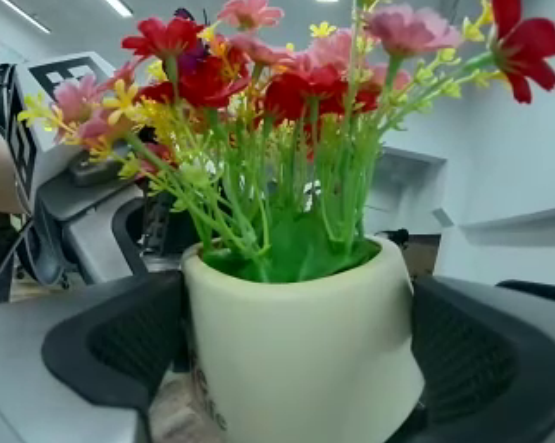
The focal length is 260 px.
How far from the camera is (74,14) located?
8.505ft

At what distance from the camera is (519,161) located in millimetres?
1215

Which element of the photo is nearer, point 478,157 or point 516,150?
point 516,150

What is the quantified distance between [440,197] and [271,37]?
2.983 metres

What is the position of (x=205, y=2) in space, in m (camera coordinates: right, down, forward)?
(-1.001, -2.767, 2.558)

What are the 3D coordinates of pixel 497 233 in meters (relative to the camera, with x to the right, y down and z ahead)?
(1.668, 0.185, 1.667)

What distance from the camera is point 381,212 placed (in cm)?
478.1

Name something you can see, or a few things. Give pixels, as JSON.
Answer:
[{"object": "cream pot", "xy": [300, 364]}]

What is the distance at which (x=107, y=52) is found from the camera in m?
3.352

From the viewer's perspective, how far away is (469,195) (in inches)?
80.22

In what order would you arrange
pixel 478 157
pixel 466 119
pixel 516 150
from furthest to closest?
pixel 466 119 → pixel 478 157 → pixel 516 150

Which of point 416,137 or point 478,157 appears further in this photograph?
point 416,137

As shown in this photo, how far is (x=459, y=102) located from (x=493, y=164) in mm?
1120

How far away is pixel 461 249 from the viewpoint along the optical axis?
222.1 centimetres

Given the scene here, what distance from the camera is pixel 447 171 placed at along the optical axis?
7.551 feet

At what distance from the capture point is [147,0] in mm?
2648

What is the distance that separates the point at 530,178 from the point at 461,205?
120.3 cm

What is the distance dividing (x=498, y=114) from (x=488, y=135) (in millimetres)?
226
